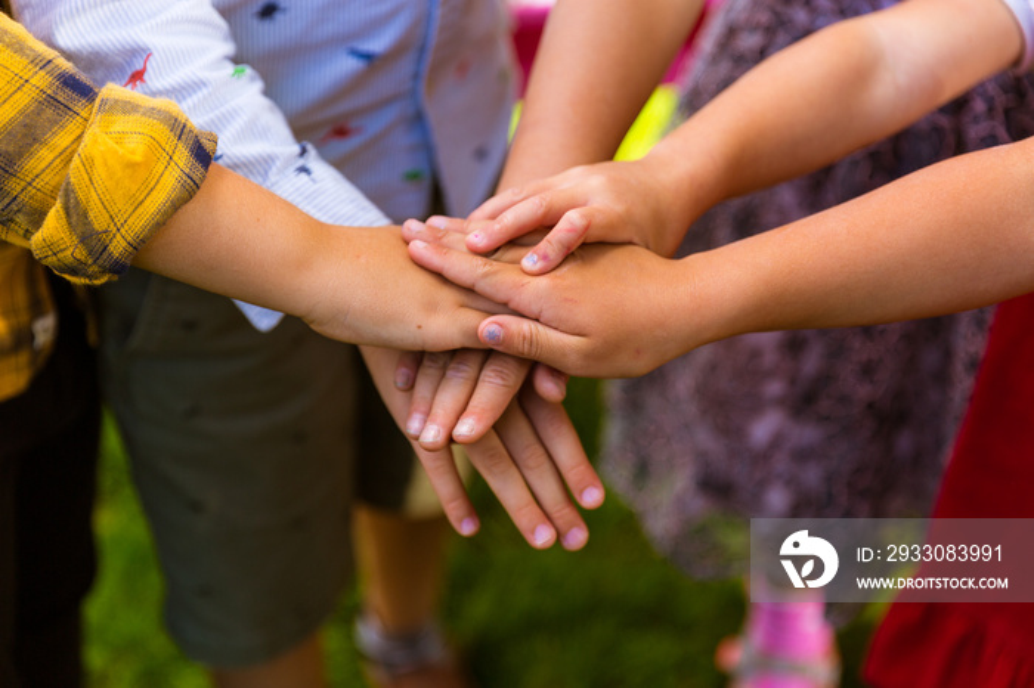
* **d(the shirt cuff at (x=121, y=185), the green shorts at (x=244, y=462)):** 29 centimeters
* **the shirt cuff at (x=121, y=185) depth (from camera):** 68 centimeters
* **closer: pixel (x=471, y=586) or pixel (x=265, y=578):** pixel (x=265, y=578)
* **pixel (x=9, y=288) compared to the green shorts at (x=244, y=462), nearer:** pixel (x=9, y=288)
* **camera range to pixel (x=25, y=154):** 67 centimeters
